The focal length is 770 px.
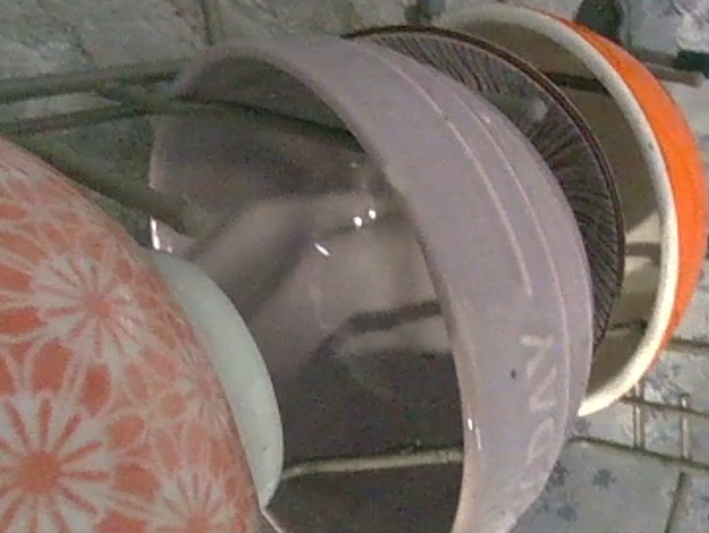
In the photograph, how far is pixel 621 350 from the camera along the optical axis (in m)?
0.189

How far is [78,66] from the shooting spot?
21.4 centimetres

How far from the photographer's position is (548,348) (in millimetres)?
133

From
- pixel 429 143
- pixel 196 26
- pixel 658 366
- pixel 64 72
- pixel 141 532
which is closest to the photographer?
pixel 141 532

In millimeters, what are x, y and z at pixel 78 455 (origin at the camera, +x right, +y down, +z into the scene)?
(-25, 17, 71)

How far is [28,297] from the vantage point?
76mm

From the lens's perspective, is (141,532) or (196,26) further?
(196,26)

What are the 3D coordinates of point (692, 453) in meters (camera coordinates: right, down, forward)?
(0.186, 0.103, 0.410)

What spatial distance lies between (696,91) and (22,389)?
1.479 feet

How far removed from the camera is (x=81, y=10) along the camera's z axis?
0.701 feet

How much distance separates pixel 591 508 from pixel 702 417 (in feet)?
0.285

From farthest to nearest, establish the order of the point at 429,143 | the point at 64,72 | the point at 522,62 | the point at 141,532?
the point at 64,72, the point at 522,62, the point at 429,143, the point at 141,532

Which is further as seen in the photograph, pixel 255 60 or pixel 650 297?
pixel 650 297

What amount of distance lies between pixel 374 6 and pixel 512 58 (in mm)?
125

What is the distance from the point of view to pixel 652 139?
17.3 cm

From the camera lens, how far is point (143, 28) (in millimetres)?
227

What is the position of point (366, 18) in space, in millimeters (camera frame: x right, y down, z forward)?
(5, -93, 293)

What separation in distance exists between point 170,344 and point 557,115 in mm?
123

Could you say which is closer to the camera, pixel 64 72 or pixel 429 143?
pixel 429 143

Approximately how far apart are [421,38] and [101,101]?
93 mm

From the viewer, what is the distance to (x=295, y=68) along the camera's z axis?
135mm

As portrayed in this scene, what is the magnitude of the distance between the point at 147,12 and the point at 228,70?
86 mm

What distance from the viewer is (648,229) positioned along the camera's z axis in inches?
7.08
